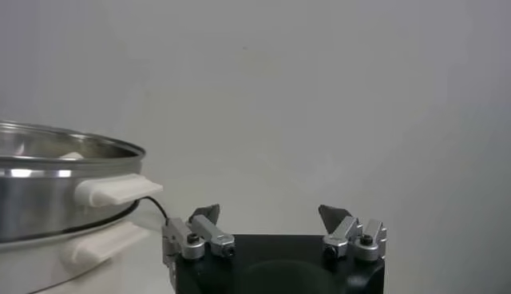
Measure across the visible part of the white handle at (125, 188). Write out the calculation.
Physical size ~ 9.1 cm
Opposite edges: (75, 196), (159, 184)
Apparent size = sqrt((159 - 75)**2 + (196 - 184)**2) = 85 px
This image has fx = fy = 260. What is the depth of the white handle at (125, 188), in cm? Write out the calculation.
Distance = focal length * physical size / apparent size = 260 * 9.1 / 85 = 27.8 cm
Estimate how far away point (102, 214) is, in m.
0.281
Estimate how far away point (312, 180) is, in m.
0.549
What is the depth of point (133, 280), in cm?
43.4
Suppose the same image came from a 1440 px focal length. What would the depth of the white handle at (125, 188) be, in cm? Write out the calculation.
Distance = focal length * physical size / apparent size = 1440 * 9.1 / 85 = 154.2 cm
